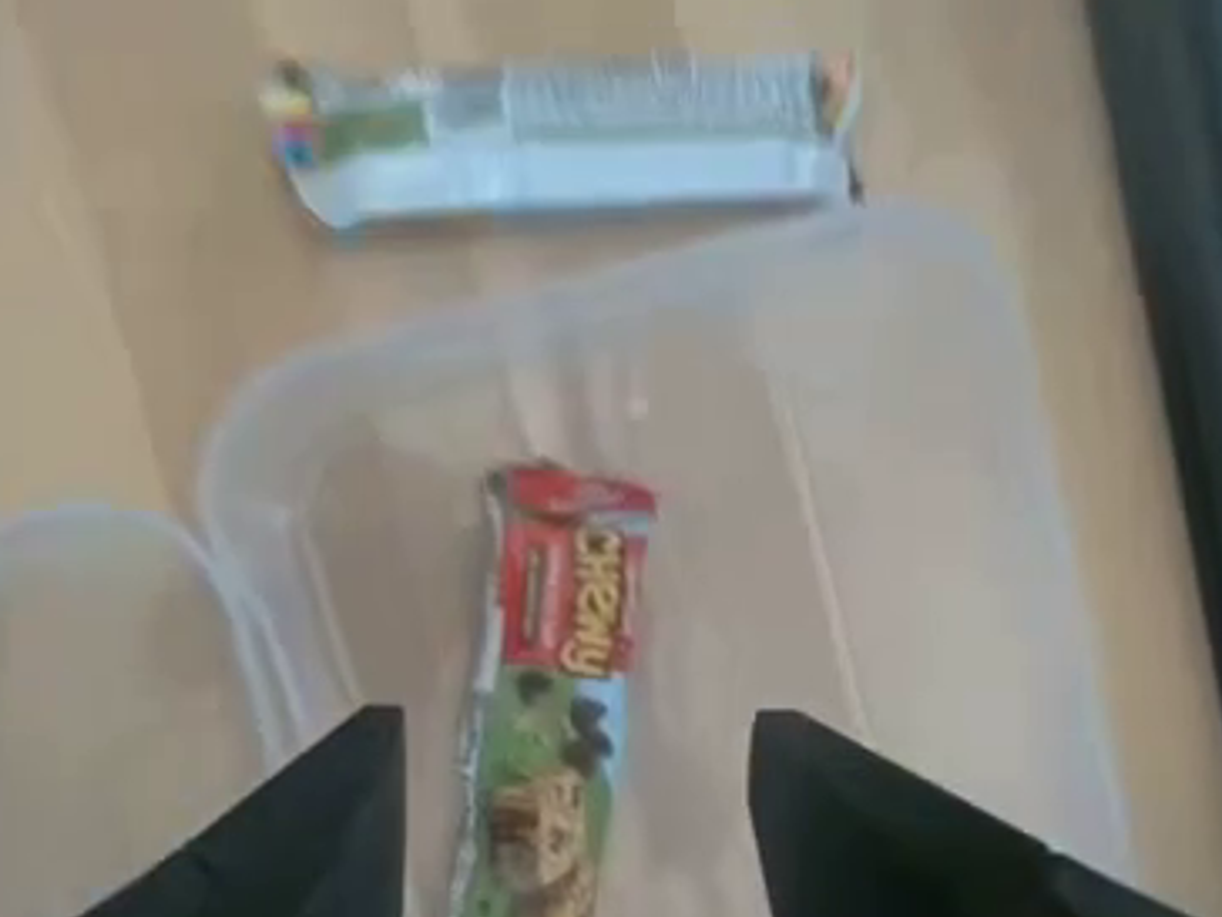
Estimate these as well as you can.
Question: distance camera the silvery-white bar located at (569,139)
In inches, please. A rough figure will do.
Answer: ~9 inches

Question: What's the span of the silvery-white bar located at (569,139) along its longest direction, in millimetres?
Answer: ~131 millimetres

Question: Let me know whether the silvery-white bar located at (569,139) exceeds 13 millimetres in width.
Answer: yes

